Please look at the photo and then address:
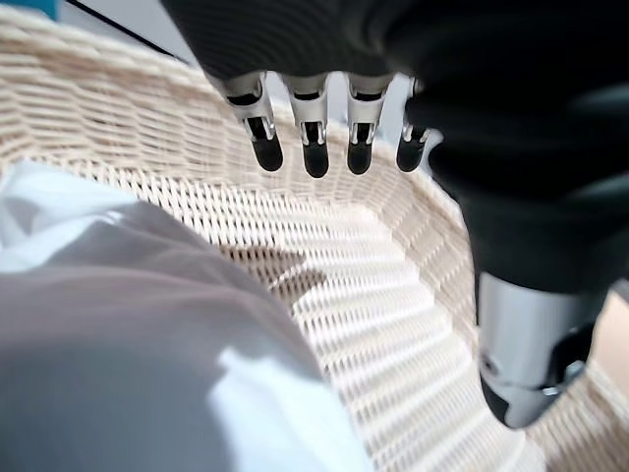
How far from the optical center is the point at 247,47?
0.074 meters

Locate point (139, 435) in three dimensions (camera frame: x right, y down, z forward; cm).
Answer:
(-6.5, 6.4, 10.9)

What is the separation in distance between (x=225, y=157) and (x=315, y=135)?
106mm

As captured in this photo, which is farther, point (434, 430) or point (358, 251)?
point (358, 251)

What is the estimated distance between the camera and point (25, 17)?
0.437 feet

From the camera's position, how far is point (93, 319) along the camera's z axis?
0.124m

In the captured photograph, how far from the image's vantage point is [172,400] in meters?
0.120

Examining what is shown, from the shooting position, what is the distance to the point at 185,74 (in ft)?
0.578

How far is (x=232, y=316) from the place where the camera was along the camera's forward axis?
152mm

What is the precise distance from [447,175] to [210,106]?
0.180 meters

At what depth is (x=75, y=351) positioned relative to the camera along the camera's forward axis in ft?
0.372

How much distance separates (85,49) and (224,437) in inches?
7.52

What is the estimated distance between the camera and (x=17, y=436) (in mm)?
95

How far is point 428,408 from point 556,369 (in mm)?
138

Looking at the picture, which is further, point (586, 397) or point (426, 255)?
point (426, 255)

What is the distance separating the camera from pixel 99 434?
0.104 m

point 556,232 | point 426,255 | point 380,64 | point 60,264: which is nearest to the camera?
point 556,232

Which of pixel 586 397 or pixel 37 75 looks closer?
pixel 37 75

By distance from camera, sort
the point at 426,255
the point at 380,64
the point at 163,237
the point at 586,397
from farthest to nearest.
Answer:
the point at 426,255 > the point at 586,397 > the point at 163,237 > the point at 380,64

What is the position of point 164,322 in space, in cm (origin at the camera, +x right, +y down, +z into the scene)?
(-6.9, 3.0, 13.6)

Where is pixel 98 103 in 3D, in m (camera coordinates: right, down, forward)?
(-0.118, -0.080, 0.163)

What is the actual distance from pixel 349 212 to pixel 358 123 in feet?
0.557

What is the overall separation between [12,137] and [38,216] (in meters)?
0.045
